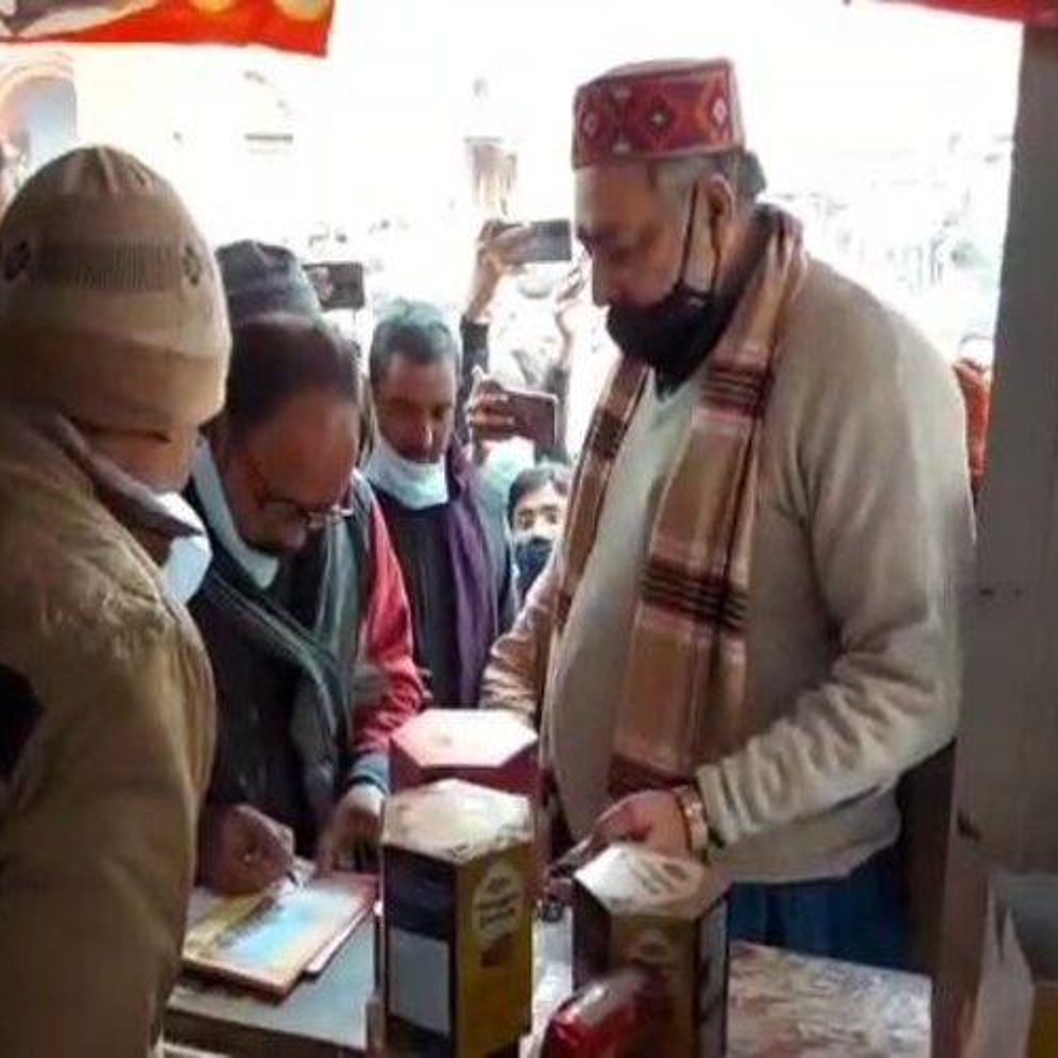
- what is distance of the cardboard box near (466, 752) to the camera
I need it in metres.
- About 2.533 metres.
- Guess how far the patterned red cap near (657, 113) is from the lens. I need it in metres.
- About 2.835 metres.
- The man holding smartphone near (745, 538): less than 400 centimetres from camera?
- Yep.
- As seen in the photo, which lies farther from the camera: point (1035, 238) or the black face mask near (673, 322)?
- The black face mask near (673, 322).
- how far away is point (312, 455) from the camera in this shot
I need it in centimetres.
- About 282.6 centimetres.
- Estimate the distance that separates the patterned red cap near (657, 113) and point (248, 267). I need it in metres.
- About 0.573 metres.
